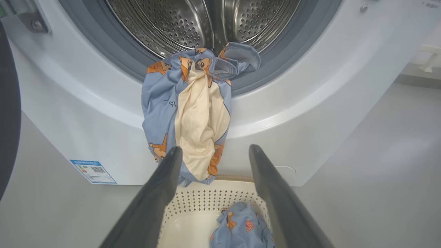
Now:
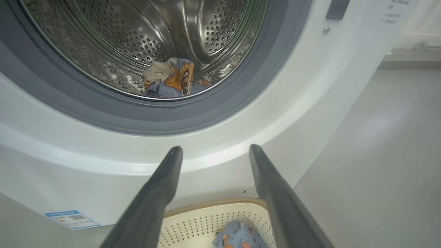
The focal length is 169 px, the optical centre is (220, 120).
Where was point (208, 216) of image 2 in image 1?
[217, 190]
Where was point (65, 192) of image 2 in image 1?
[94, 138]
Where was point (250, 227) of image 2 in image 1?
[256, 211]
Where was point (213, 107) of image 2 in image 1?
[240, 77]
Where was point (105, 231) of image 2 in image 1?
[119, 190]
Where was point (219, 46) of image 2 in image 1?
[251, 34]
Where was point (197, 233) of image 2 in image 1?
[204, 208]
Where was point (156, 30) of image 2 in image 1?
[195, 12]
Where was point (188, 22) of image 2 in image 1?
[225, 6]
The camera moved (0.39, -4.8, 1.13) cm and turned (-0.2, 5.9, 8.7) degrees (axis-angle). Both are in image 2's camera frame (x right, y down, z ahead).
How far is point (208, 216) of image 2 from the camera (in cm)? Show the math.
In image 1: (217, 190)
Lens distortion: small
Without the rotation = (217, 190) rotated by (0.2, -5.9, -8.7) degrees = (210, 191)
Disparity in y = 191 - 216 = -25 px
Pixels from centre = 191 - 120 = 71 px
Depth = (focal length * move down - pixels from centre * move ahead) / disparity = (169 * (-4.8) - 71 * 1.13) / (-25) = (-811.2 - 80.23) / (-25) = -891.43 / (-25) = 35.7 cm
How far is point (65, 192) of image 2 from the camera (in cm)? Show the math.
In image 1: (94, 138)
Lens distortion: too large to triangulate
Depth by eye ≈ 26.3 cm
